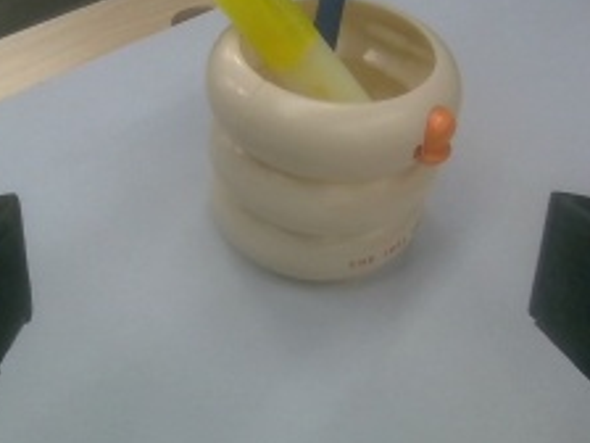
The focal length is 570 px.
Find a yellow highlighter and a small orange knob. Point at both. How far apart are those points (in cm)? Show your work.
Yellow highlighter: pixel (272, 22), depth ~ 21.8 cm
Small orange knob: pixel (430, 154), depth ~ 20.8 cm
Gap in the image plane ~ 7.6 cm
Depth gap = 21.8 - 20.8 = 1.0 cm
Total distance = sqrt(gap in the image plane**2 + depth gap**2) = sqrt(7.6**2 + 1.0**2) = 7.7 cm
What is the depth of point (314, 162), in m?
0.208
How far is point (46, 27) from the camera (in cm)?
46.0
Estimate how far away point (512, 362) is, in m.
0.238
